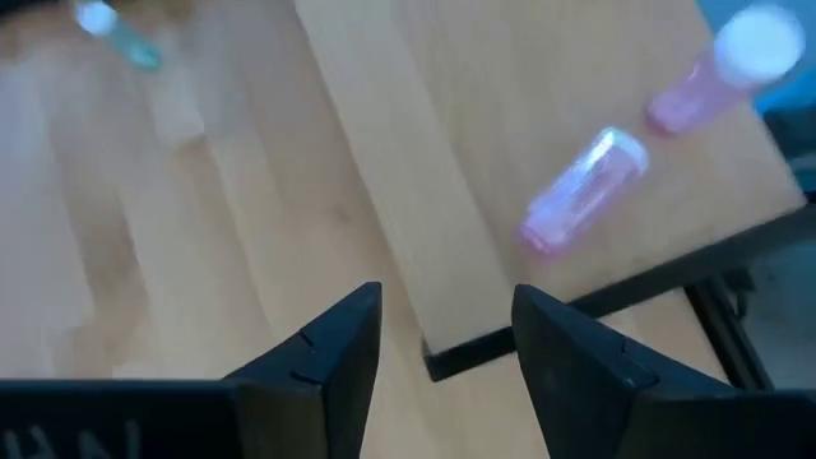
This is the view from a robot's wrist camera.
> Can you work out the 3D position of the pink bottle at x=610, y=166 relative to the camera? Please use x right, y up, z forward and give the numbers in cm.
[9.5, 3.2, 19.7]
